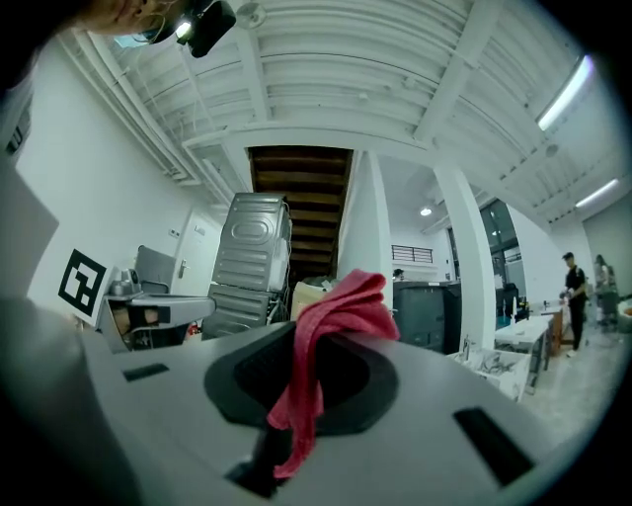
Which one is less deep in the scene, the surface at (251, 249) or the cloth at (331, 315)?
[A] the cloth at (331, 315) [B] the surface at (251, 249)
[A]
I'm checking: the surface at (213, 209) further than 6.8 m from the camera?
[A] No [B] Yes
[A]
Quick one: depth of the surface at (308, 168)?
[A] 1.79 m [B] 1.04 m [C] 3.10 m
[A]
